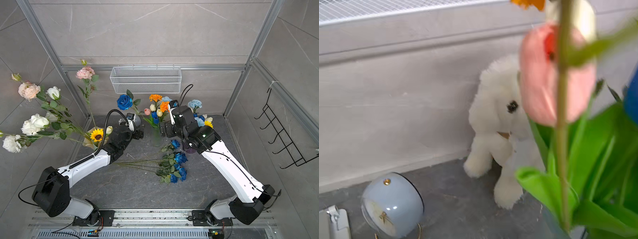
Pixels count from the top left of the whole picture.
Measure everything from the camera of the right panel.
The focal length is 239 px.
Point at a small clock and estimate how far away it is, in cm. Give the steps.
Position in the image: (393, 207)
Endpoints: (372, 181), (412, 231)
Size in the image = sqrt((412 - 372)^2 + (231 - 181)^2) = 64 px
Actual size ≈ 8.6 cm
Distance from the camera = focal length * actual size / size in the image = 239 * 8.6 / 64 = 32.1 cm
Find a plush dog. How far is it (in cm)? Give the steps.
Position in the image: (498, 128)
Endpoints: (481, 71), (511, 207)
Size in the image = sqrt((511 - 481)^2 + (207 - 71)^2) = 139 px
Actual size ≈ 21.8 cm
Distance from the camera = focal length * actual size / size in the image = 239 * 21.8 / 139 = 37.5 cm
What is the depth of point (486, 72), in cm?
33.2
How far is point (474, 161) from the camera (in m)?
0.450
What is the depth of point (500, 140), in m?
0.379
